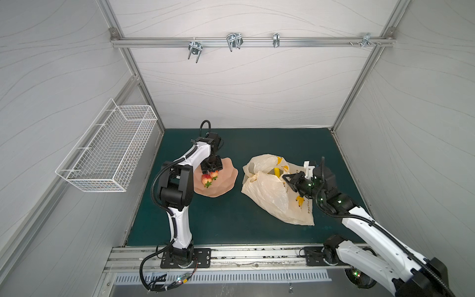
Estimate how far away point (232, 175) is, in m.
0.977
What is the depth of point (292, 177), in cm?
76.4
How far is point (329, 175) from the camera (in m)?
0.583
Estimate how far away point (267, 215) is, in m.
0.816
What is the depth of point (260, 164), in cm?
93.2
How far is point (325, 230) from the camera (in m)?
0.832
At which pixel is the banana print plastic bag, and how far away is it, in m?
(264, 181), 0.764 m
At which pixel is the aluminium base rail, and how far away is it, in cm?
(285, 258), 76.4 cm
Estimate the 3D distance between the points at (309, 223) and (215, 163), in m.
0.517
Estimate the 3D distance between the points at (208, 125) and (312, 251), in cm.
72.4
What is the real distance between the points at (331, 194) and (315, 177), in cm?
7.6
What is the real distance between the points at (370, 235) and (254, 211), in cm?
49.2
